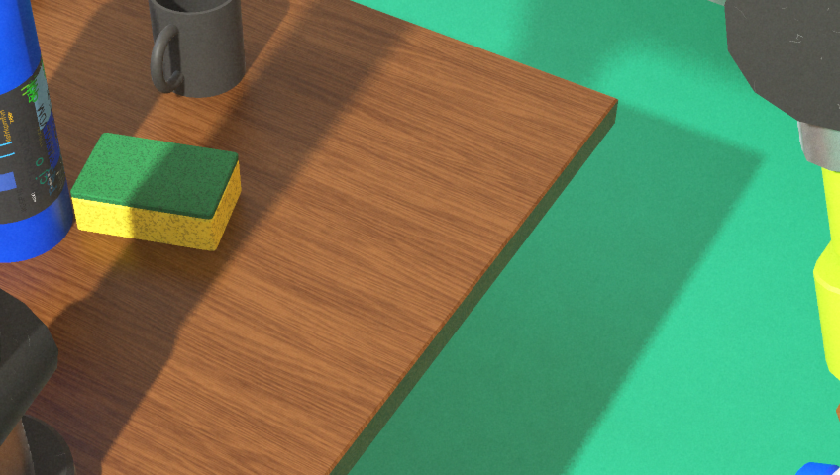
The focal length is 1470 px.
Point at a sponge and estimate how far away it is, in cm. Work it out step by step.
Pixel: (157, 191)
Edge pixels: (77, 178), (235, 203)
Size in the image = √((235 - 77)² + (203 - 178)²) = 160 px
Actual size ≈ 11.8 cm
Depth = focal length · actual size / size in the image = 1470 · 11.8 / 160 = 108.4 cm
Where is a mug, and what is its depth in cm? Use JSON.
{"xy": [196, 47], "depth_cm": 119.3}
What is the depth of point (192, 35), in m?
1.184
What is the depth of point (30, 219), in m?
1.070
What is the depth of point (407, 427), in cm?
175.5
